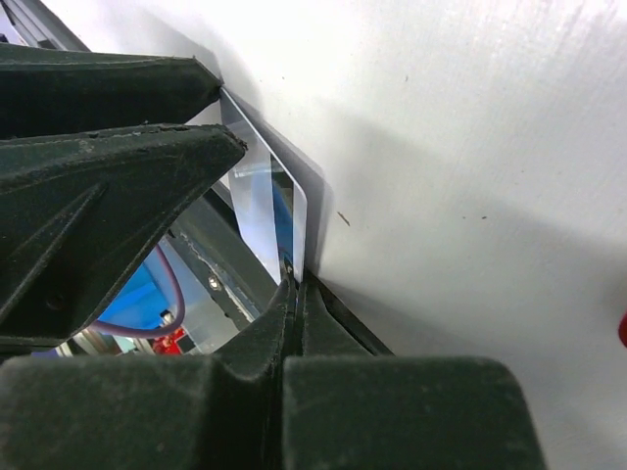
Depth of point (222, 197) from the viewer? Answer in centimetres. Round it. 20 cm
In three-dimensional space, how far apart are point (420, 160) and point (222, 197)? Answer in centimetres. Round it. 14 cm
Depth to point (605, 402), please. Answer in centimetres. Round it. 7 cm
